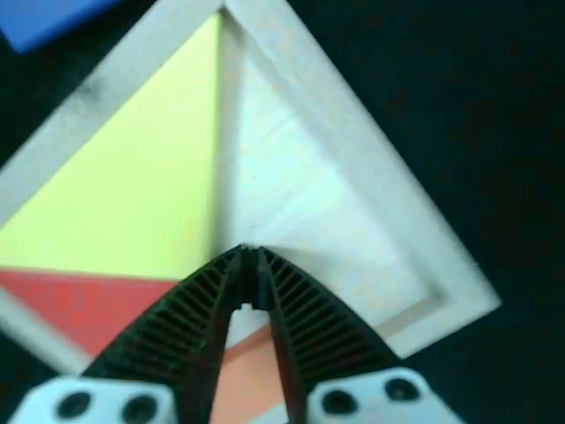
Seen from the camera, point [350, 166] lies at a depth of 12.3 centimeters.
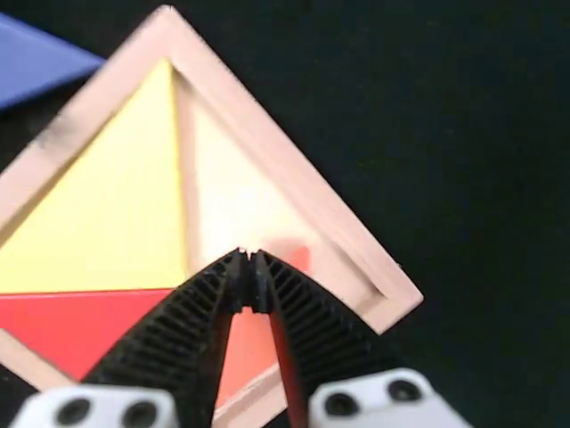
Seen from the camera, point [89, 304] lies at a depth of 14.0 centimeters.
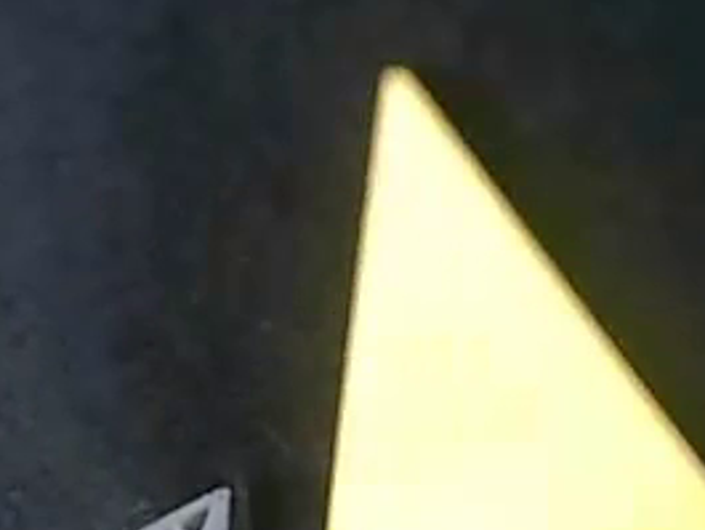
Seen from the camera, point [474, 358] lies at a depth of 11.2 centimeters.
